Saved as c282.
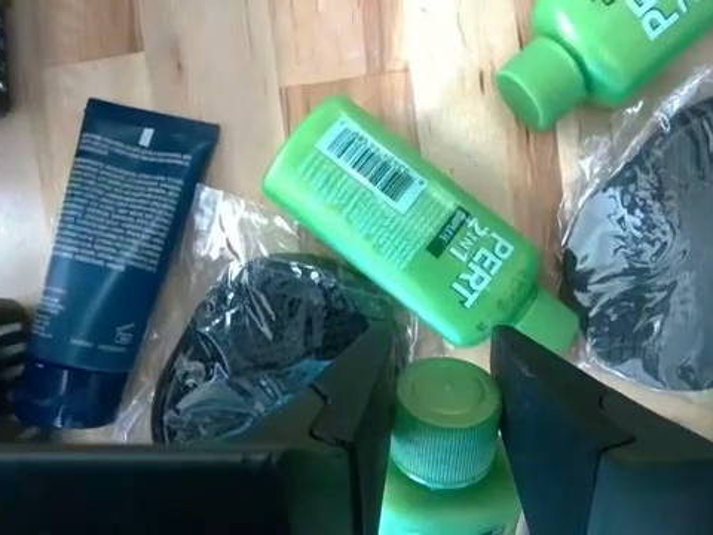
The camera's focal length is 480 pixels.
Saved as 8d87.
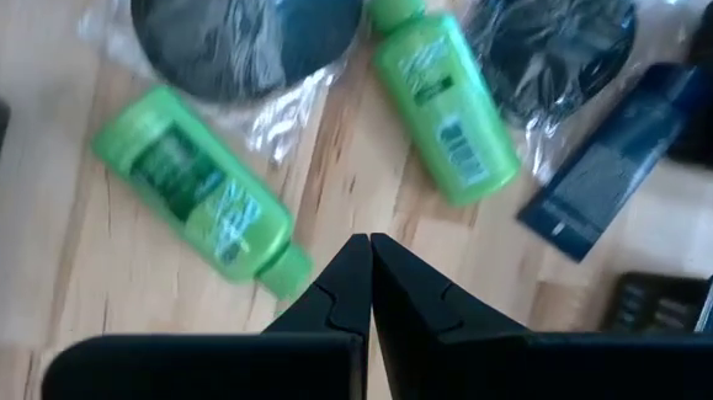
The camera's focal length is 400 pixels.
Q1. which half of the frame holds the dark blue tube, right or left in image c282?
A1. left

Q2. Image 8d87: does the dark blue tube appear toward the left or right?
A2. right

